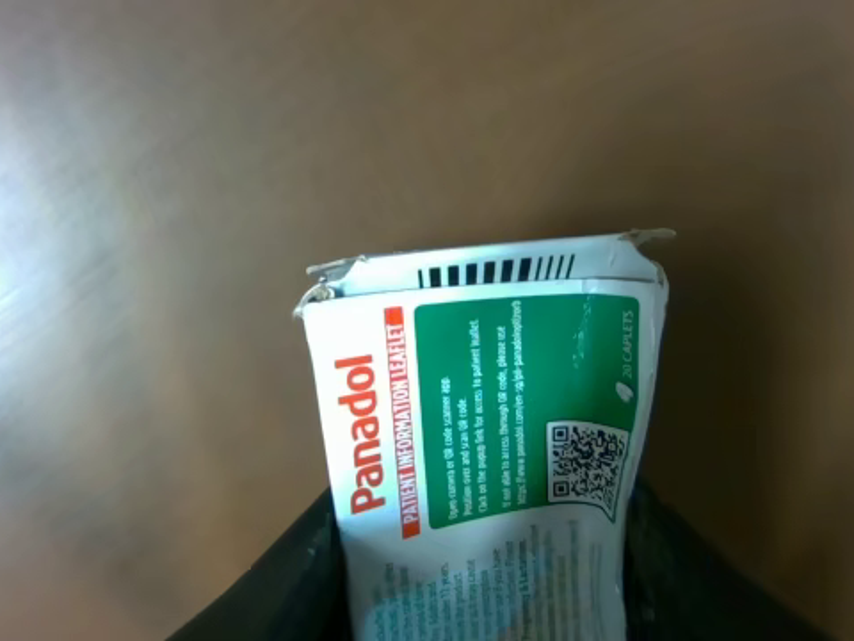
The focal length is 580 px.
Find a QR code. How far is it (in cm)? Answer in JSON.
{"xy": [588, 447], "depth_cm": 8.1}
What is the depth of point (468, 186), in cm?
11.1
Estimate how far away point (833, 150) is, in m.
0.134
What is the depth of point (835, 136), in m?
0.134
